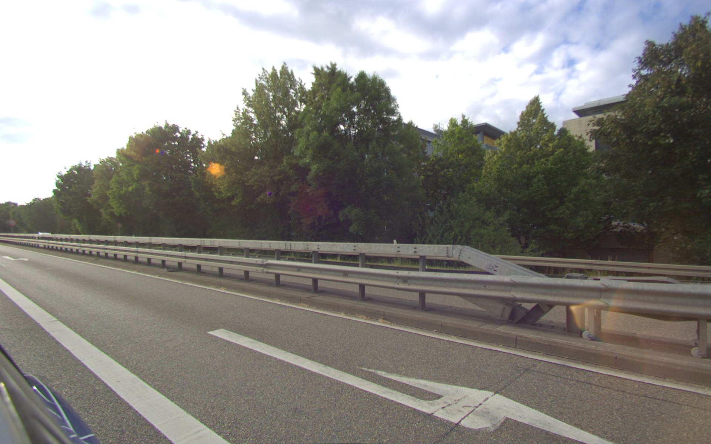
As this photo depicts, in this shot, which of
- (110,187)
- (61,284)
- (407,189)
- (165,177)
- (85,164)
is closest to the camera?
(61,284)

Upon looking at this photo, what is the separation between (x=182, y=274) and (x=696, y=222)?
1763cm

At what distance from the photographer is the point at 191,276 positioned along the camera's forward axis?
1067 centimetres

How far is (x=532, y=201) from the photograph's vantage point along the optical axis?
23834 millimetres

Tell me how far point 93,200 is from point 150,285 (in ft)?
170

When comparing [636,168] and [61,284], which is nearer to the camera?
[61,284]

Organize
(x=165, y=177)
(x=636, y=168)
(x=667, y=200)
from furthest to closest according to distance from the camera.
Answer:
(x=165, y=177) > (x=636, y=168) > (x=667, y=200)

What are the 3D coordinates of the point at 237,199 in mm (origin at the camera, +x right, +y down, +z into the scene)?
(-8393, -1501, 27637)

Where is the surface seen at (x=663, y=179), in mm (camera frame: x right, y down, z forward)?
(11757, -1517, 13851)

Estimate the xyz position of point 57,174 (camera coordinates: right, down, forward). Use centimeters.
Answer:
(-4809, -742, 6077)

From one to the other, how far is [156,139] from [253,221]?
1832 cm

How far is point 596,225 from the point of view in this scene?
22093 millimetres

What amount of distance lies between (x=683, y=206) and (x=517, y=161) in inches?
467

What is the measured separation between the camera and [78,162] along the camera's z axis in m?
61.2

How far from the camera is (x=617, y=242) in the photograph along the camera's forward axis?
30445mm

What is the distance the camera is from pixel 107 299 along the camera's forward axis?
7916mm

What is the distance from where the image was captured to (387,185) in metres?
21.5

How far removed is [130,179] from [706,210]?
153 feet

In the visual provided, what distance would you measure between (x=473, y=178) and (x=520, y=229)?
9.17 m

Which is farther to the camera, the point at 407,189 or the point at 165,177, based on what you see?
the point at 165,177

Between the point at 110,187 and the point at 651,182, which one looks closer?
the point at 651,182

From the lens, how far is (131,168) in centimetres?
4176

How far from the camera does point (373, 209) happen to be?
22.6 meters
